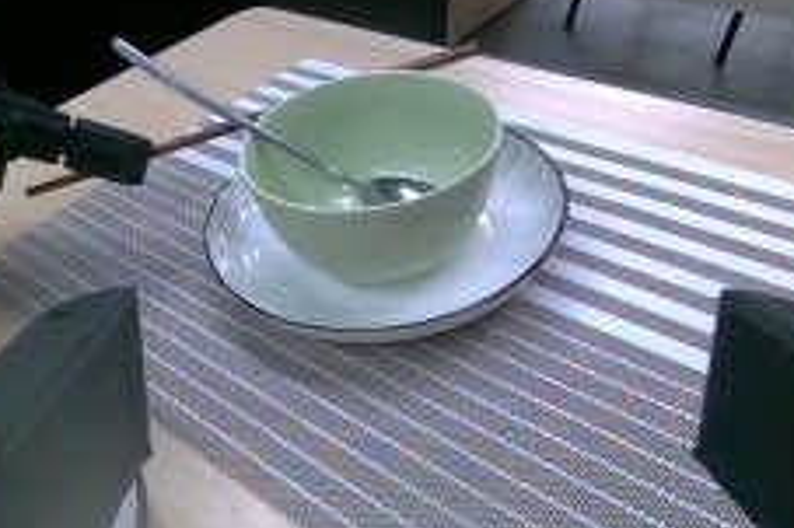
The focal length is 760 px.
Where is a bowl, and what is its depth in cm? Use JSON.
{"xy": [397, 120], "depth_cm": 40.1}
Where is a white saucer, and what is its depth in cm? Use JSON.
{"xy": [313, 295], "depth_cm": 37.2}
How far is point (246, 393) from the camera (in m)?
0.340
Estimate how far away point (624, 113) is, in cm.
46.9
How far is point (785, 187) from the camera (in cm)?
39.6
